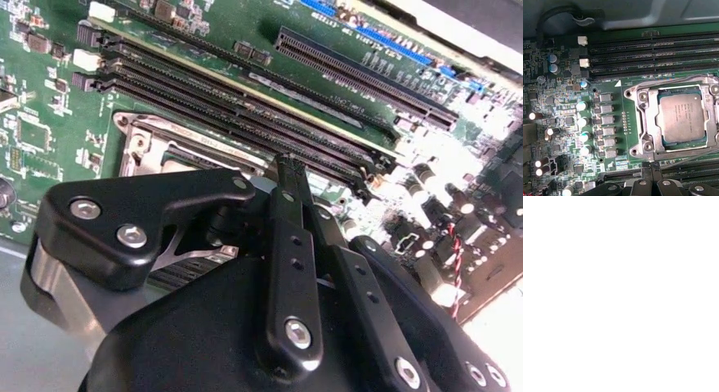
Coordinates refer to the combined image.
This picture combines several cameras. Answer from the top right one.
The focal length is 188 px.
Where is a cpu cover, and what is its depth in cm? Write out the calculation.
Position in the image: (715, 106)
Endpoints: (674, 79), (683, 156)
Size in pixels = sqrt((683 - 674)^2 + (156 - 79)^2) = 78 px
Actual size ≈ 7.4 cm
Distance from the camera = focal length * actual size / size in pixels = 188 * 7.4 / 78 = 17.8 cm
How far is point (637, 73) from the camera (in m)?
0.179
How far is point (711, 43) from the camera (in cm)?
18.3
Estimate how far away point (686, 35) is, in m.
0.184
